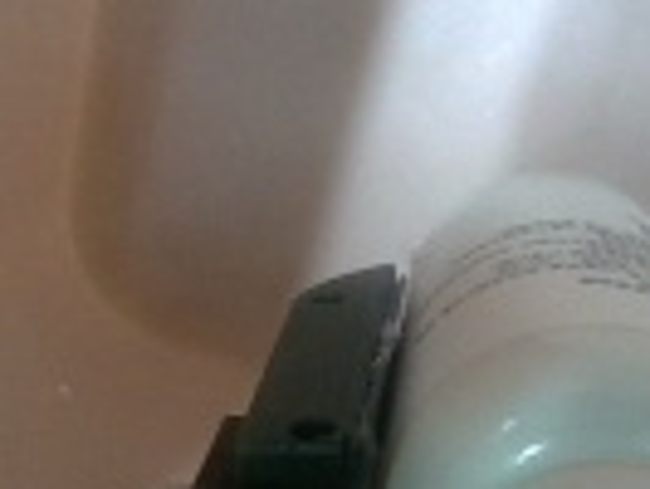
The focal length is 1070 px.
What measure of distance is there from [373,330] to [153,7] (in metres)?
0.065

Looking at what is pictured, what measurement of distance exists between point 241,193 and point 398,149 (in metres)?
0.023

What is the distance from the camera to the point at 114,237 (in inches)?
6.07

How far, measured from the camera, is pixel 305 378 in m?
0.085

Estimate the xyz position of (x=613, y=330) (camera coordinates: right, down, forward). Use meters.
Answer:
(0.021, 0.006, 0.076)

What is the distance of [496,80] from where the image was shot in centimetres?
13.6

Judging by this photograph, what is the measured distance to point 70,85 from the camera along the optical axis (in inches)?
5.77

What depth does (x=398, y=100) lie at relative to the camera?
0.458 ft

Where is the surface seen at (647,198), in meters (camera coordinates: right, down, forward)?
(0.043, -0.006, 0.138)

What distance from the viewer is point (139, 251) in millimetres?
154

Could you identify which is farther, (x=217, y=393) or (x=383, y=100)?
(x=217, y=393)

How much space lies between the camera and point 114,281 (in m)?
0.157

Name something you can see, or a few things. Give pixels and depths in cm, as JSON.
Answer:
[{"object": "small white bottle", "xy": [564, 462], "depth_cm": 7.2}]

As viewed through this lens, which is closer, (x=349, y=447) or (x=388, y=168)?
(x=349, y=447)

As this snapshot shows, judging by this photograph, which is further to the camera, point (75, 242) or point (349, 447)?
point (75, 242)

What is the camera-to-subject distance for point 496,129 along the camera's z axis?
13.9 centimetres
